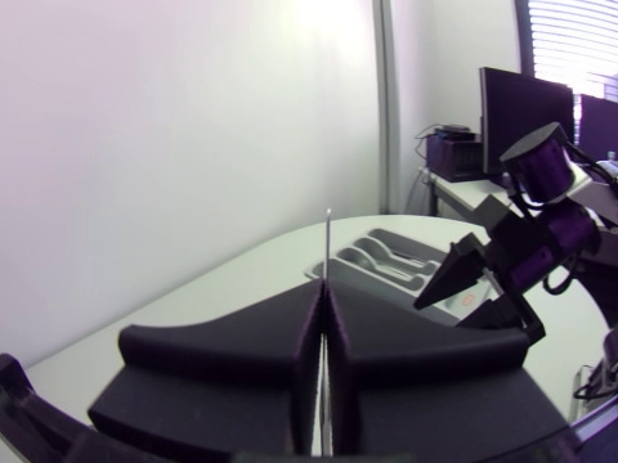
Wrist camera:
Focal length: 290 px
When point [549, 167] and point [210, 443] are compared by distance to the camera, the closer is point [210, 443].
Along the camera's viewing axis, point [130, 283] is 61.7 centimetres out.
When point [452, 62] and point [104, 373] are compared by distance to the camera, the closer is point [104, 373].
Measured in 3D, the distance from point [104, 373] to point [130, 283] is 24.5 centimetres.
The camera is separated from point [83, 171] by 47.3 centimetres.
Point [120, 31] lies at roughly 42.1 centimetres from the camera.
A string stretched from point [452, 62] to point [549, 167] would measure 206.9 centimetres.
